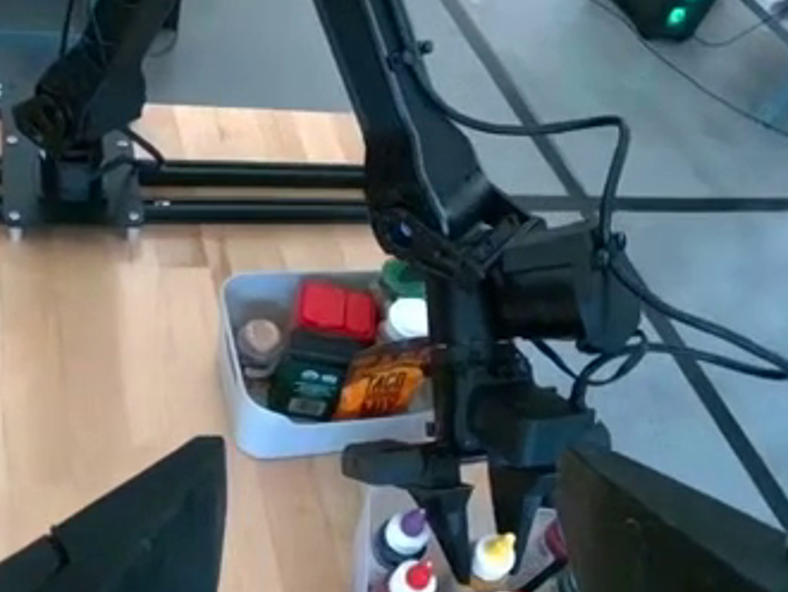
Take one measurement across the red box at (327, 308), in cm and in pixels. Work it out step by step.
Actual size ≈ 7.0 cm
Opposite edges: (296, 301), (377, 320)
Apparent size = √((377 − 296)² + (320 − 301)²) = 83 px
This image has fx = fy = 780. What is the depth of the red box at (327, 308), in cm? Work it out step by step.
Depth = focal length × actual size ÷ apparent size = 780 × 7.0 ÷ 83 = 65.8 cm
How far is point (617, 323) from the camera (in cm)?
45.5
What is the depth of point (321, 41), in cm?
266.9
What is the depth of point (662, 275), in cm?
231.8
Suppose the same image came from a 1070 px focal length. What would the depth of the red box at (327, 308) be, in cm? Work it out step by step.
Depth = focal length × actual size ÷ apparent size = 1070 × 7.0 ÷ 83 = 90.2 cm
